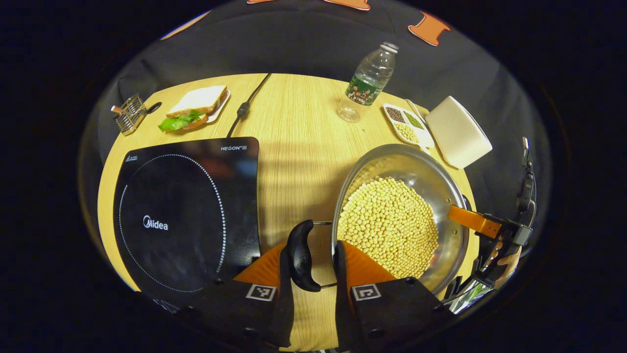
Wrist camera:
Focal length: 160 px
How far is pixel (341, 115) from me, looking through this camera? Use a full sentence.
The photo places pixel (341, 115) at a depth of 30.9 cm.
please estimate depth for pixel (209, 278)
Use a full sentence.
The camera sees pixel (209, 278) at a depth of 9.8 cm.
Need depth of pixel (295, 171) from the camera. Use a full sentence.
The camera sees pixel (295, 171) at a depth of 23.5 cm.
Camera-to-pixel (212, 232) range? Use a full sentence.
The distance from the camera to pixel (212, 232) is 12.5 cm.
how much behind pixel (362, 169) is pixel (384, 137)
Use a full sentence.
The offset in depth of pixel (384, 137) relative to pixel (362, 169) is 14.0 cm.
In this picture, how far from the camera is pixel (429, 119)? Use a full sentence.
The estimated depth of pixel (429, 119) from the camera is 41.7 cm.
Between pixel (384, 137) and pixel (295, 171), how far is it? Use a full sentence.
The direct distance between pixel (295, 171) and pixel (384, 137) works out to 23.0 cm.
